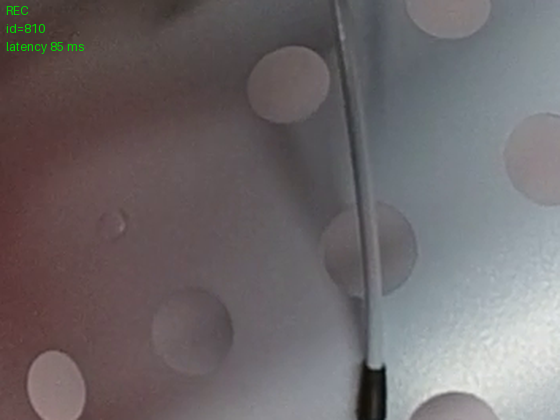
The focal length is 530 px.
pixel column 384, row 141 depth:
4.4 inches.
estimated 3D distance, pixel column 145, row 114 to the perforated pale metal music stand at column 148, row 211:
1.0 inches.
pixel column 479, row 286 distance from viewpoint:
4.0 inches.
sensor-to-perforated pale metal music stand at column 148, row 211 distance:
5.0 inches.
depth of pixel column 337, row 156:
4.6 inches.
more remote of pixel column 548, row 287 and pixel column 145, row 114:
Pixel column 145, row 114.
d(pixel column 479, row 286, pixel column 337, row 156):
1.6 inches.
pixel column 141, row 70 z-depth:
5.4 inches.
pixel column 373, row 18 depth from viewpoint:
4.7 inches.
